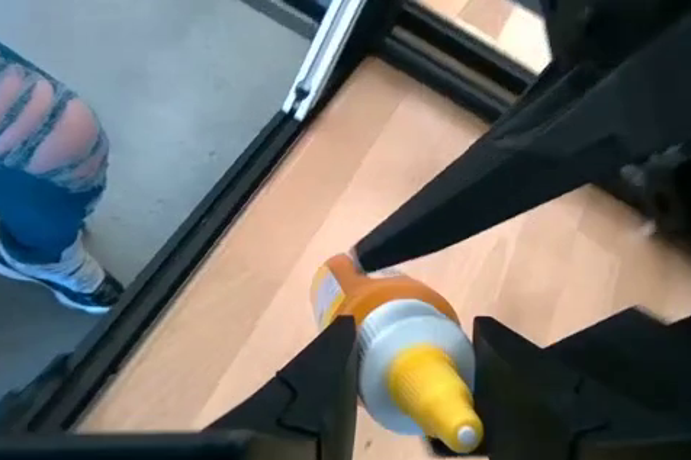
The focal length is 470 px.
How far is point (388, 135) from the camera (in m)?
0.392
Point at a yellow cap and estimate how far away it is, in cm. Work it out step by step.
Pixel: (428, 391)
Edges: (406, 350), (462, 452)
Size in the image = sqrt((462 - 406)^2 + (452 - 350)^2) = 116 px
Actual size: about 2.2 cm
Depth = focal length * actual size / size in the image = 470 * 2.2 / 116 = 8.9 cm
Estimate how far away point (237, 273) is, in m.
0.308
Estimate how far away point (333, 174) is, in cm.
36.1
